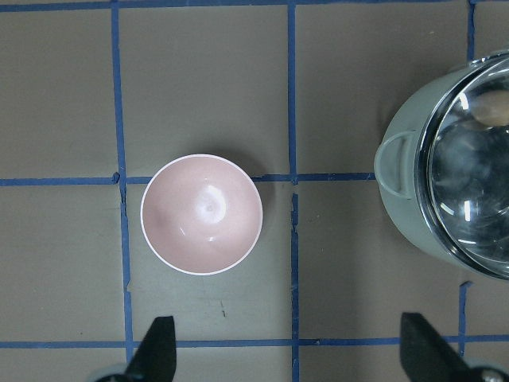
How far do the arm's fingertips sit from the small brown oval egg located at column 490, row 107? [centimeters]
41.0 cm
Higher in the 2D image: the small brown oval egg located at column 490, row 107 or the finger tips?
The small brown oval egg located at column 490, row 107
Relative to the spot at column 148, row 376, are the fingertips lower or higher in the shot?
Higher
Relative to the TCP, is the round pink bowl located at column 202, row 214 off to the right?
No
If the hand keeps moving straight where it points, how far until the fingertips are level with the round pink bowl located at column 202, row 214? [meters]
0.352 m
